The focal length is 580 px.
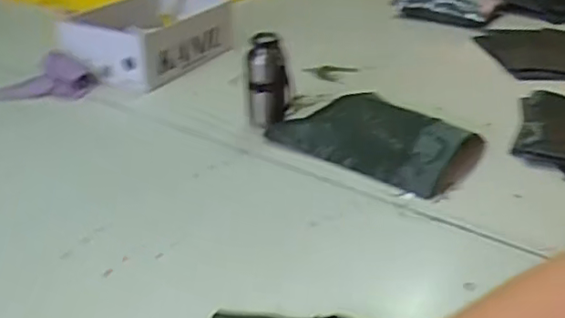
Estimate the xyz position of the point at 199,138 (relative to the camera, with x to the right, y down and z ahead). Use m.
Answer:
(-0.147, -0.037, 1.021)

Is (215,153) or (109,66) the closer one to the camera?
(215,153)

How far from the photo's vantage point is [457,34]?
1.534 metres

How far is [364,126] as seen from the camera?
0.955 m

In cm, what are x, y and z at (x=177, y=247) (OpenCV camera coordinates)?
(-13.8, 11.6, 76.0)

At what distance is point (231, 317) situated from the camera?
63.9cm

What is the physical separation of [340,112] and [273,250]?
0.357m

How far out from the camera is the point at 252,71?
100.5cm

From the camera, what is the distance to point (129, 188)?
0.850m

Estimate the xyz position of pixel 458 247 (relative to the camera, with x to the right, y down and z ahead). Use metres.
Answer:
(0.226, 0.113, 0.737)

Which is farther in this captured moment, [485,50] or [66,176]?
[485,50]

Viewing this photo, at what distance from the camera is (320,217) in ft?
2.642

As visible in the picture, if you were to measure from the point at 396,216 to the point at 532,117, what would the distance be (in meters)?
0.395

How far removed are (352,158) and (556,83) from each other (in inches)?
22.37

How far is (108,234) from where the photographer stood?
2.469ft

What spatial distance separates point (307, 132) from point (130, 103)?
0.378 metres

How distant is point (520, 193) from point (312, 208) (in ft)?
1.012

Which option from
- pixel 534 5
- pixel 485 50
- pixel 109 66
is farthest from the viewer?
pixel 534 5

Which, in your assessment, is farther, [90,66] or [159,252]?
[90,66]

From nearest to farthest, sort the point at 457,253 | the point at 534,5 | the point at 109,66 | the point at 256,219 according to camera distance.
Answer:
1. the point at 457,253
2. the point at 256,219
3. the point at 109,66
4. the point at 534,5

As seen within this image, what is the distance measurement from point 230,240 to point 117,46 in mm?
607

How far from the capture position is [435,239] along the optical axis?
29.67 inches

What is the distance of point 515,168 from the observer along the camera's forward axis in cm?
91.1
